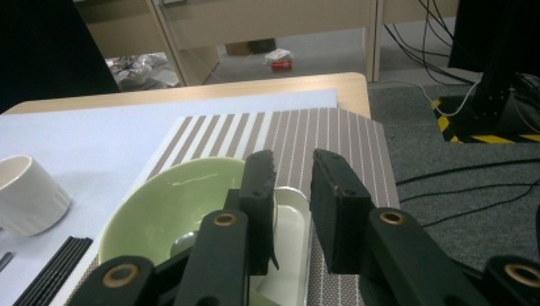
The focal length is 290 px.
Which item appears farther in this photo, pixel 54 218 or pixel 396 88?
pixel 396 88

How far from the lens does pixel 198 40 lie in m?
1.71

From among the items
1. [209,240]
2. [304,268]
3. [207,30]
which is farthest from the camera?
[207,30]

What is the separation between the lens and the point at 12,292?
0.25 meters

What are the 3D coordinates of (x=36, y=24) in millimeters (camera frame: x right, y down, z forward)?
(-1058, -581, 1272)

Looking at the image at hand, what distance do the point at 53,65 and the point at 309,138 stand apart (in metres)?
1.59

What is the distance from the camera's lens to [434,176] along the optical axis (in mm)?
1091

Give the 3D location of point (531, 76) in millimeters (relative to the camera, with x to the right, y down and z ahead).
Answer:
(1071, -311, 1173)

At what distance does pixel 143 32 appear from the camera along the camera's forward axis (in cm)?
173.8

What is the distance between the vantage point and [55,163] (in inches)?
15.87

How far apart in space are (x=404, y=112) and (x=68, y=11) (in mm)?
1661

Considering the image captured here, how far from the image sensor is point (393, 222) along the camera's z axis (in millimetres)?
67

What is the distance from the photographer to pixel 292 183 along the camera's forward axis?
291 mm

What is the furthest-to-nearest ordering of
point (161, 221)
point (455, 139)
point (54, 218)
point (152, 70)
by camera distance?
point (152, 70)
point (455, 139)
point (54, 218)
point (161, 221)

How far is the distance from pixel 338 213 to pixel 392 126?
1409 millimetres

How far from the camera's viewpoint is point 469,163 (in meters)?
1.11

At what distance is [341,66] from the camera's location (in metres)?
1.93

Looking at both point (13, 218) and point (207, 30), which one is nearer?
point (13, 218)

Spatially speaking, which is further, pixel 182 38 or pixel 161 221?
pixel 182 38

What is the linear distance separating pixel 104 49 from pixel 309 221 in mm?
2123

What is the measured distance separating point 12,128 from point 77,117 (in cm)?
13.9

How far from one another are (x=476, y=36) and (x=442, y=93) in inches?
13.33

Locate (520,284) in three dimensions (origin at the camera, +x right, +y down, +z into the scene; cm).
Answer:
(4.6, 2.4, 5.2)
